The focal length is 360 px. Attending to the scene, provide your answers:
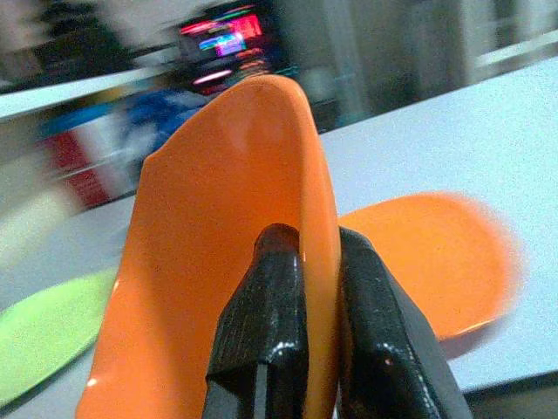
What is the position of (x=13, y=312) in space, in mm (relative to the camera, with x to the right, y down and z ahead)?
(-383, 148, 503)

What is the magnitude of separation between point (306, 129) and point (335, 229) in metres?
0.029

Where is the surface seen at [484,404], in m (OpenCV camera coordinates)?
(0.119, 0.115, 0.207)

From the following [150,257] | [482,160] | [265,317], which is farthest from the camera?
[482,160]

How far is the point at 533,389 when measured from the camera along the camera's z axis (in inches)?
8.10

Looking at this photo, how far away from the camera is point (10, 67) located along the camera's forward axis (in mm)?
942

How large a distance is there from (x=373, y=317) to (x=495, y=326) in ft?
0.770

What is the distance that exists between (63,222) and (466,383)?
0.972m

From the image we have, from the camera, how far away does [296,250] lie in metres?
0.073

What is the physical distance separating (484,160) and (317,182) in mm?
468

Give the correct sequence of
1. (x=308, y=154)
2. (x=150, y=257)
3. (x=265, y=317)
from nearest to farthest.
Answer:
(x=265, y=317)
(x=308, y=154)
(x=150, y=257)

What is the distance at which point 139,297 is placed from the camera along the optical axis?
0.206m

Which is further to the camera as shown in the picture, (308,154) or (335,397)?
(308,154)

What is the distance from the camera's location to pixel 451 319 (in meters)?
0.249

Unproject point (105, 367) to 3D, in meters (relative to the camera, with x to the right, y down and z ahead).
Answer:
(-0.096, 0.086, 0.192)

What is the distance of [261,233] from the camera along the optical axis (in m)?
0.082

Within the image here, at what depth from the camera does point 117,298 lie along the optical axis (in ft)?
0.678

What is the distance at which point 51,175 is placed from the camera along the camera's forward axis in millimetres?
897

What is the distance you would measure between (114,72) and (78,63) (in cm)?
11.0

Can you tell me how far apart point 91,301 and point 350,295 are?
496mm

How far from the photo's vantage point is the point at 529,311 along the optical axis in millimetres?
244

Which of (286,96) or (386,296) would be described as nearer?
(386,296)

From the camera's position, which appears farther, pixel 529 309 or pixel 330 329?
pixel 529 309
